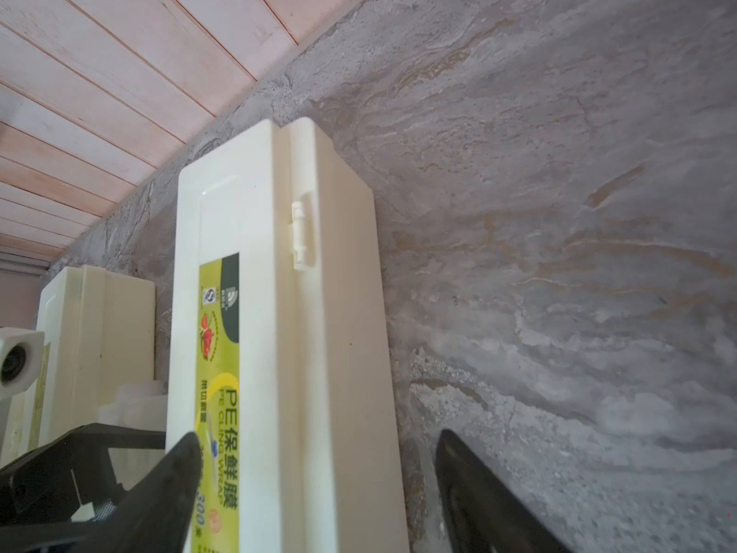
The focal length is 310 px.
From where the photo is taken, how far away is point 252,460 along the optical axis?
120mm

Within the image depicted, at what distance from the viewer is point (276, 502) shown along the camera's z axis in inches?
4.49

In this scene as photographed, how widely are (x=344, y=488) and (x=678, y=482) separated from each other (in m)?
0.13

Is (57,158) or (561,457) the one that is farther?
(57,158)

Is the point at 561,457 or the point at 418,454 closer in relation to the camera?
the point at 561,457

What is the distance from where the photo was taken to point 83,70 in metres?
0.30

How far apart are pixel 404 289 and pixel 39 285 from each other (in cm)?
84.0

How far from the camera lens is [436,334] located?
7.53 inches

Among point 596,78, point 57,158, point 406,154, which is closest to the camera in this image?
point 596,78

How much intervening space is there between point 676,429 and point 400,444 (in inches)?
4.57

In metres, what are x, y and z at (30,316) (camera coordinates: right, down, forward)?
(-0.733, 0.082, 0.575)

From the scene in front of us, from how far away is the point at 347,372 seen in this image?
0.14 metres

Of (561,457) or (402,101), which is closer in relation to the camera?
(561,457)

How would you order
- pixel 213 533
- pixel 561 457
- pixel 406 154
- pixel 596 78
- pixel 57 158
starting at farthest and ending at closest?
pixel 57 158, pixel 406 154, pixel 596 78, pixel 561 457, pixel 213 533

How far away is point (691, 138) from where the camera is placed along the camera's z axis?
0.16 metres

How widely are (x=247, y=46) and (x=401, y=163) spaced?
242 millimetres

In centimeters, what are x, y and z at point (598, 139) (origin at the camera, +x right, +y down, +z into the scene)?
(11.1, -6.3, 17.4)

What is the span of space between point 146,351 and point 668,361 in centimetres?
40.3

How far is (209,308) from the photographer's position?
0.14m

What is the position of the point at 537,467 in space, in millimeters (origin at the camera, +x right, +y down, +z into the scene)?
(76, 82, 160)

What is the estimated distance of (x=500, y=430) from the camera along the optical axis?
16.9 cm

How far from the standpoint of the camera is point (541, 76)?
0.626 ft

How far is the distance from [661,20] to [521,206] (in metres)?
0.10
